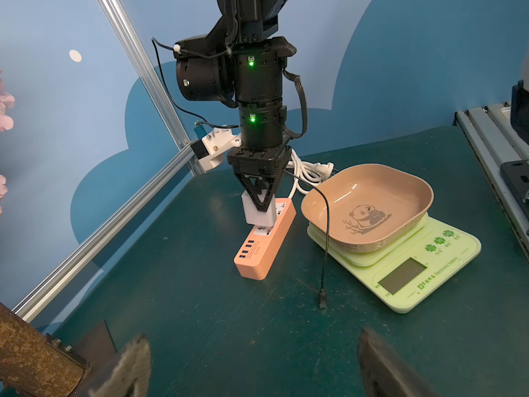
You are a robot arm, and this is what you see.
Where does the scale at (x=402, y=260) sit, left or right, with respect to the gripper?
right

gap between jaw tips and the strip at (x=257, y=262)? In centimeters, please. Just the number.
27.1

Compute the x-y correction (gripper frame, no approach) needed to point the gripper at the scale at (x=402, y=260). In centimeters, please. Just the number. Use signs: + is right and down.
[17.9, 11.3]

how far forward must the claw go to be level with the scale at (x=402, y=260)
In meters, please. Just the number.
0.168

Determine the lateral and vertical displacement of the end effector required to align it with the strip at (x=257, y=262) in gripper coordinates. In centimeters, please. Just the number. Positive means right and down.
[0.8, 16.0]

